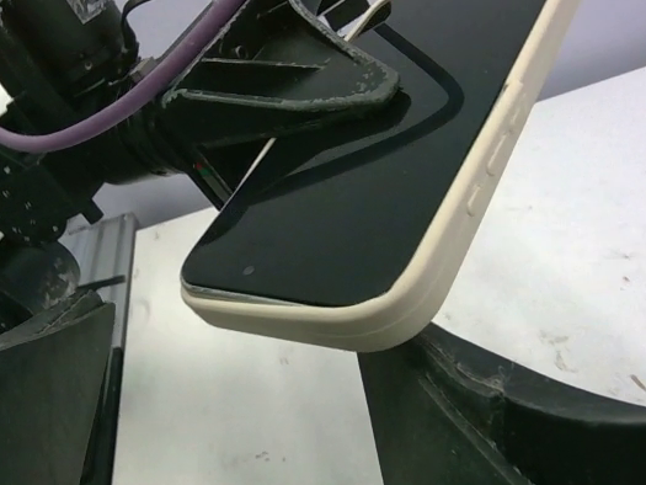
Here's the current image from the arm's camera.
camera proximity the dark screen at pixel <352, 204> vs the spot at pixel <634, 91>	The dark screen at pixel <352, 204>
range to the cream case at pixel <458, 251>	4.3 inches
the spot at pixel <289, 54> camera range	7.4 inches
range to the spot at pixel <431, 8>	6.9 inches
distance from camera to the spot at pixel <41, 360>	3.6 inches
